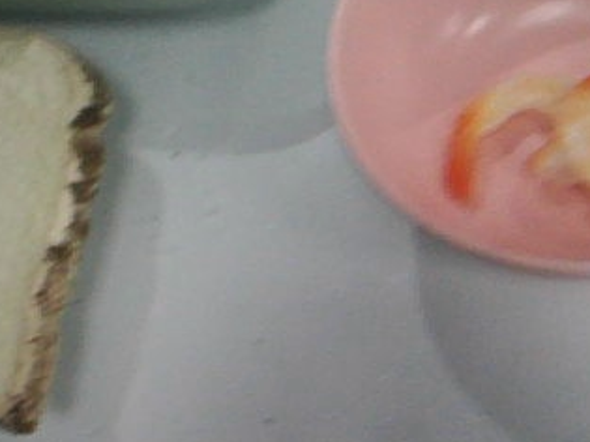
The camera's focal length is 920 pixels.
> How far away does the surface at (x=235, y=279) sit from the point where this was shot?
Around 31.6 centimeters.
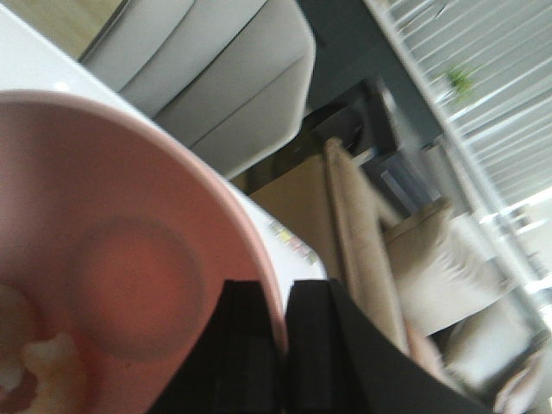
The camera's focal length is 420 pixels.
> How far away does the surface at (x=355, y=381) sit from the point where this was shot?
Around 7.5 centimeters.
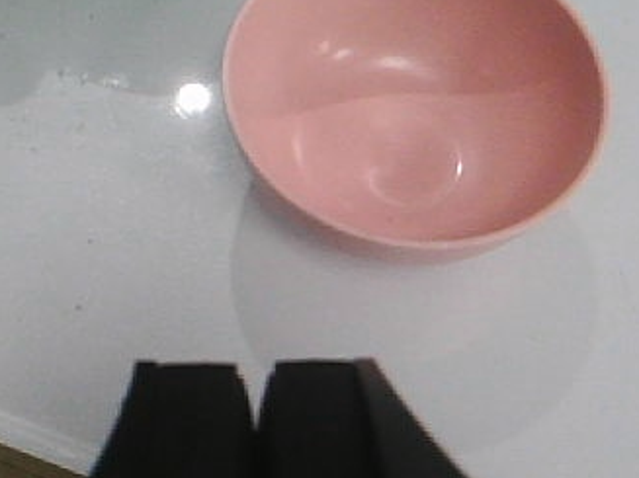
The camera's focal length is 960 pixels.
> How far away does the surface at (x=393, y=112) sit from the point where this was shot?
Around 38.3 centimeters.
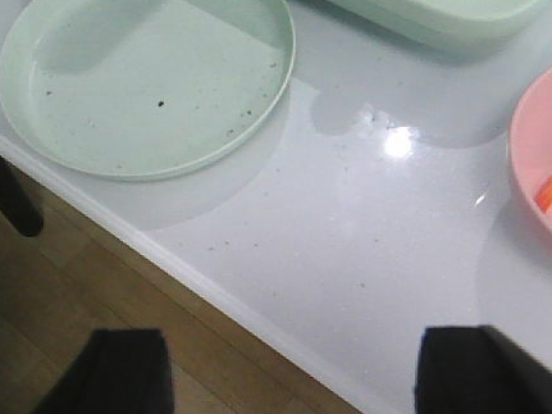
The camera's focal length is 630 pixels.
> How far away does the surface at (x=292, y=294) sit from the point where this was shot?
Around 33.1 centimeters.
